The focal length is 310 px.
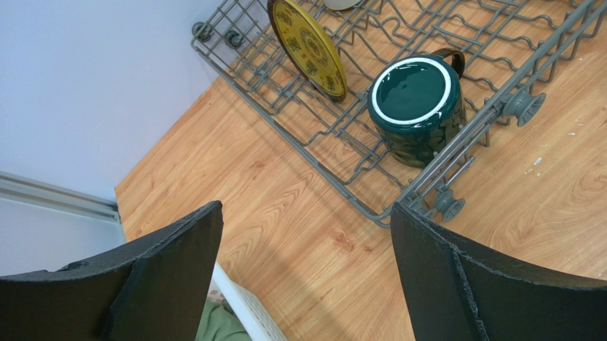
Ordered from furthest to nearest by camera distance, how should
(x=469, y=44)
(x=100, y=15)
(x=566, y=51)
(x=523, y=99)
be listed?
(x=100, y=15) > (x=469, y=44) > (x=566, y=51) > (x=523, y=99)

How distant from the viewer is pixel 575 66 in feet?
0.995

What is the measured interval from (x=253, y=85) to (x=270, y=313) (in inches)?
14.38

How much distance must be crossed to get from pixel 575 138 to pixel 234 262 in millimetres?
406

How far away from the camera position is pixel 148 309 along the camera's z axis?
0.081m

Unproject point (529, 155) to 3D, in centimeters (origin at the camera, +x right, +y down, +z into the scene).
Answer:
(21.6, -1.8, 29.6)

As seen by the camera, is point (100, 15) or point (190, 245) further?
point (100, 15)

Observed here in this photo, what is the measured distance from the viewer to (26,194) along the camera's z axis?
532 millimetres

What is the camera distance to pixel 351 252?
34.8 cm

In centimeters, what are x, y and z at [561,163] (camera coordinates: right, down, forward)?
(23.5, -1.0, 28.2)

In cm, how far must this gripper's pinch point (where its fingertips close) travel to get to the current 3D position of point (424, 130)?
16.5

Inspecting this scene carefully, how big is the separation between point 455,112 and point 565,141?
118 mm

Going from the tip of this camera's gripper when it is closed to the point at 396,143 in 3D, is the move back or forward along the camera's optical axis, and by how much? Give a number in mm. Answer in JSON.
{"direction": "forward", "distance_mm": 144}

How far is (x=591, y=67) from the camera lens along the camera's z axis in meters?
0.297

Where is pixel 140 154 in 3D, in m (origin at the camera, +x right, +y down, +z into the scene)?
(-0.340, -0.038, 0.620)

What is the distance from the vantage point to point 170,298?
9.2 cm

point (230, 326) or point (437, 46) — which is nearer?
point (230, 326)

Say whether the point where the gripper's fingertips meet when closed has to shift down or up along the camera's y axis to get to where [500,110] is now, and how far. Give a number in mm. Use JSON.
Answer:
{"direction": "up", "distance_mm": 71}

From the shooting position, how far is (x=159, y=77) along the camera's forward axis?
546mm

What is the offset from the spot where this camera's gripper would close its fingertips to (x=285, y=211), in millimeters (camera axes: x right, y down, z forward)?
(-29, 32, 263)

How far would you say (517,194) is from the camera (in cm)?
29.0

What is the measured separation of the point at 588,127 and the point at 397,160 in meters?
0.174

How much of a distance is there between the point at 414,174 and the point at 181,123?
457 millimetres

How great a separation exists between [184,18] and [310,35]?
270mm

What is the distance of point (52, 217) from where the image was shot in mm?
553

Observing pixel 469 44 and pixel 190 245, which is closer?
pixel 190 245

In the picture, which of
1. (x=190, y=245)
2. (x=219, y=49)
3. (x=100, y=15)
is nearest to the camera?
(x=190, y=245)
